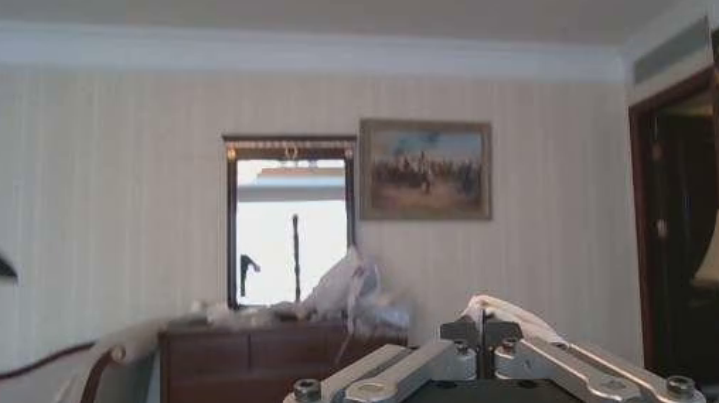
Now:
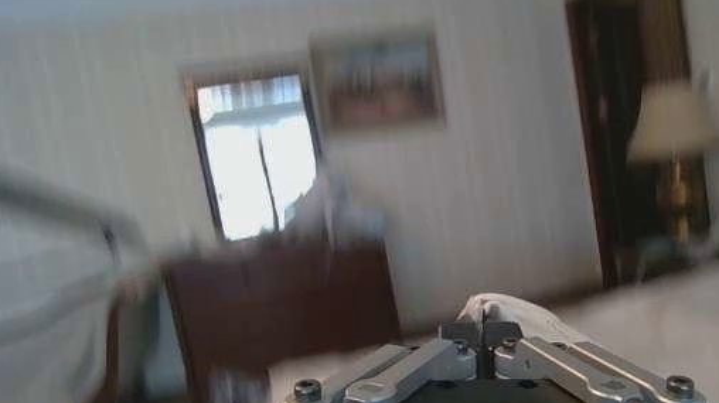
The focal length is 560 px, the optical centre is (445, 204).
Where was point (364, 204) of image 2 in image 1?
[391, 295]
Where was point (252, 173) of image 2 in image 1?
[279, 245]
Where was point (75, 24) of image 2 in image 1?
[134, 73]
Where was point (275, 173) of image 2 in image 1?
[304, 248]
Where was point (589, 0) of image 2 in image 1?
[655, 113]
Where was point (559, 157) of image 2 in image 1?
[609, 274]
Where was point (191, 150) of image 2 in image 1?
[221, 212]
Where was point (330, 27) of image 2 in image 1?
[385, 107]
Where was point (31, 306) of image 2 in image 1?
[16, 355]
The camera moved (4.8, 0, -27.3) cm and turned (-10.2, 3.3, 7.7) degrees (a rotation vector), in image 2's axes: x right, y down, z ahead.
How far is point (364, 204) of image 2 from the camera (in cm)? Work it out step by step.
Match in image 1: (391, 295)
Lens distortion: small
Corrected for the turn = (391, 295) rotated by (10.2, -3.3, -7.7) degrees = (365, 204)
Disparity in x = 365 - 364 = 1 px, too small to triangulate
Depth by eye: about 317.5 cm
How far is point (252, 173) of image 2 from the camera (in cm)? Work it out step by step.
Match in image 1: (279, 245)
Lens distortion: small
Corrected for the turn = (279, 245) rotated by (10.2, -3.3, -7.7) degrees = (244, 170)
Disparity in x = 244 - 252 = -8 px, too small to triangulate
Depth by eye: about 333.5 cm
